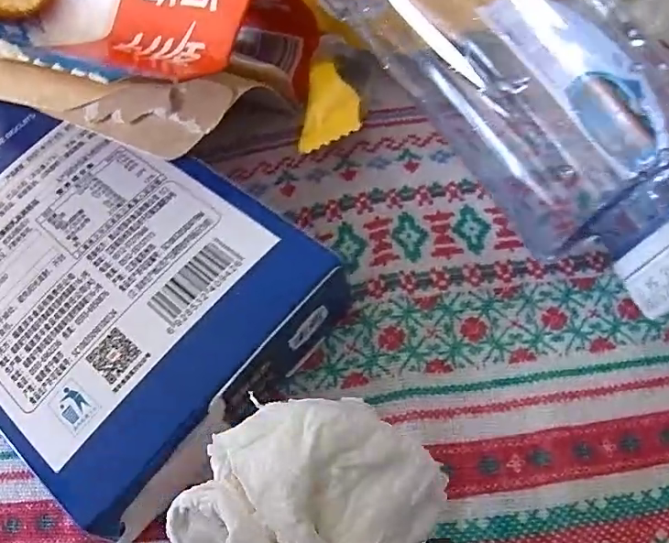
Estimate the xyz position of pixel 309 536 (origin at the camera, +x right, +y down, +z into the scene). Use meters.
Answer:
(-0.004, 0.036, 0.089)

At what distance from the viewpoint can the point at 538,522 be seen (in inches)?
5.79

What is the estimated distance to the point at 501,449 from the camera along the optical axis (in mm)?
158

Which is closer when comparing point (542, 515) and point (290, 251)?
point (542, 515)

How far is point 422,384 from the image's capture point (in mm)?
169

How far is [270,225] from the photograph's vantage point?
0.569ft

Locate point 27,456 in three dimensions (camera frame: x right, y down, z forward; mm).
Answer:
(-75, 43, 150)

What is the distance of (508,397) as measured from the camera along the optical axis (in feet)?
0.540

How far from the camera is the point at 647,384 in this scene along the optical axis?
161 mm

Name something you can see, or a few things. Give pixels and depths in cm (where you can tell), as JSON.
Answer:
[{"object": "crumpled white tissue", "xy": [325, 484], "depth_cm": 9.3}, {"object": "clear plastic bottle", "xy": [467, 27]}, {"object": "blue box", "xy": [92, 292], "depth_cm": 17.0}]

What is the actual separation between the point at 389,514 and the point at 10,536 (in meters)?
0.127

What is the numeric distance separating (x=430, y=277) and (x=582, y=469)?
0.065m

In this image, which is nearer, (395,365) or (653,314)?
(653,314)

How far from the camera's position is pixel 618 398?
0.160 meters

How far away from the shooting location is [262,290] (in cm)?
16.3

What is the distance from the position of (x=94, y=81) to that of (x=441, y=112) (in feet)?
0.280

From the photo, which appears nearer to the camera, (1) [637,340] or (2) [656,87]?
(2) [656,87]

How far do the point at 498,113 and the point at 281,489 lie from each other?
104 millimetres
